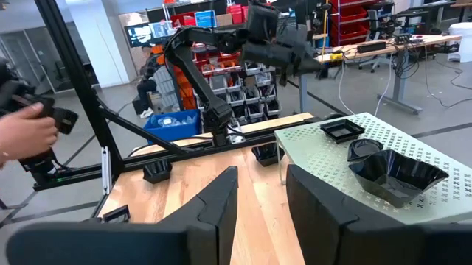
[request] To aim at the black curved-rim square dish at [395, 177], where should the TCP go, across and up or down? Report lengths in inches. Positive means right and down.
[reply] (8.9, 5.1)
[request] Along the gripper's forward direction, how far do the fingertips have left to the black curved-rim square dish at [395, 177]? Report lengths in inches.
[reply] 8.3
